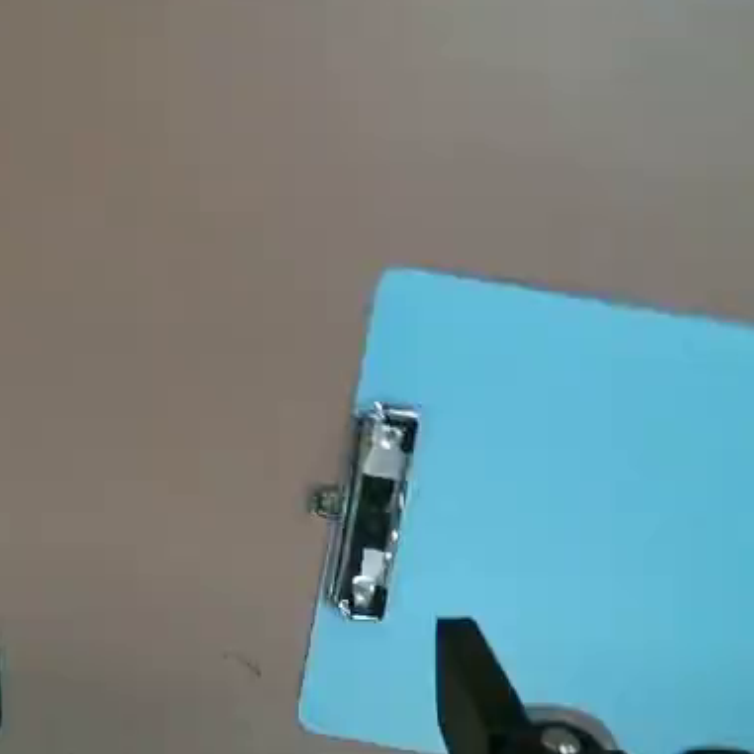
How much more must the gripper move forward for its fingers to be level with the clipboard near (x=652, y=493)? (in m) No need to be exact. 0.19 m or so.
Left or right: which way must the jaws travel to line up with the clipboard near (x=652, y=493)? Right, that's it.
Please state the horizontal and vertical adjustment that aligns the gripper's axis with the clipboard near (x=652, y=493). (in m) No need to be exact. It's 0.18 m right and 0.03 m down.
